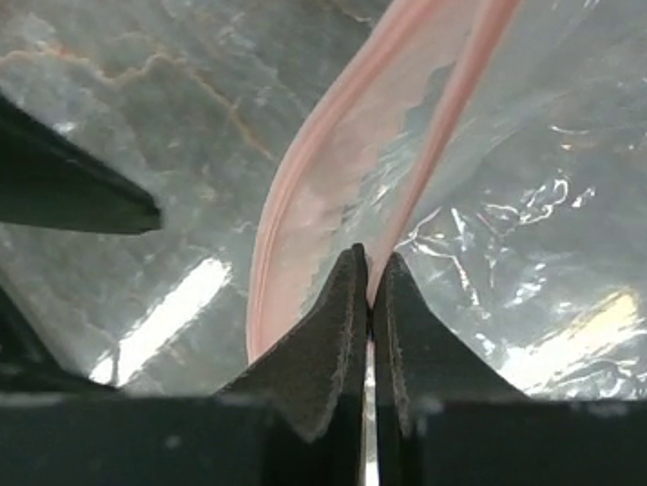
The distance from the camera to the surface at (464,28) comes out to 26.5 cm.
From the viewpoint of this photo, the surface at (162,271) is 37.0 cm away.
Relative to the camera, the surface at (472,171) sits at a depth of 28.0 cm.
